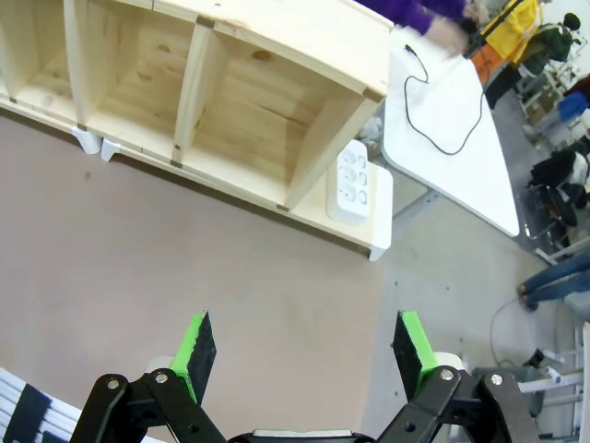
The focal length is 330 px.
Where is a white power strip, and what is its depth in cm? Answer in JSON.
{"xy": [348, 205], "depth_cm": 57.1}
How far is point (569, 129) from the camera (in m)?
3.129
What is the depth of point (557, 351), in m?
2.253
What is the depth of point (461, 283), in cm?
204.3
